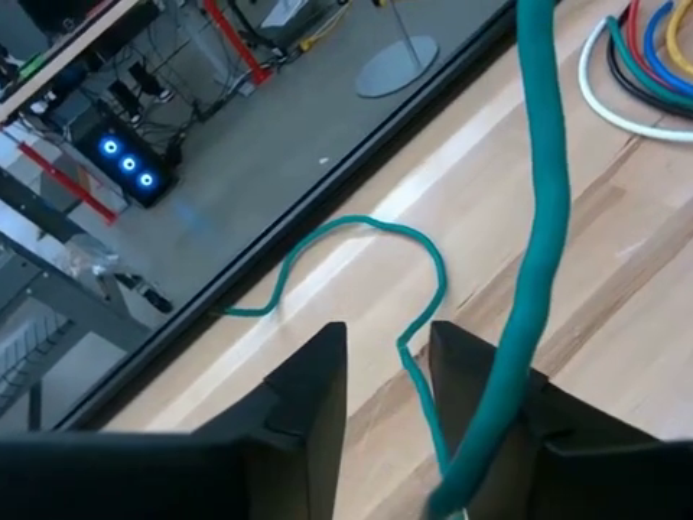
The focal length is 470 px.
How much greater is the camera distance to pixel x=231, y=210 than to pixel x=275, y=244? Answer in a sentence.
I'd say 179.4cm.
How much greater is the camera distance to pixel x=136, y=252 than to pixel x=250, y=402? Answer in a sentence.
I'd say 231.8cm.
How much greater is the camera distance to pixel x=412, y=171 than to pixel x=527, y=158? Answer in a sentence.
I'd say 4.6cm.
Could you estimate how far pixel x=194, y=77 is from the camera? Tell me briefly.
Looks like 317.0cm.
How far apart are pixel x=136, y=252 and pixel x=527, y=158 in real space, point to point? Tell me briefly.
Close to 241.6cm.
